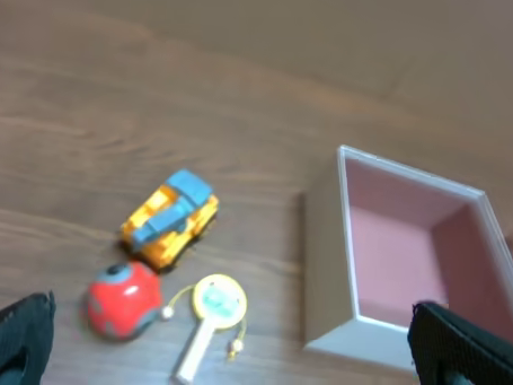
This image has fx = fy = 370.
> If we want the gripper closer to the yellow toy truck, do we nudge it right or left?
Left
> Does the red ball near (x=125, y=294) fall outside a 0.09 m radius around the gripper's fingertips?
Yes
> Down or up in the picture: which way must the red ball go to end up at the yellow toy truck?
Up
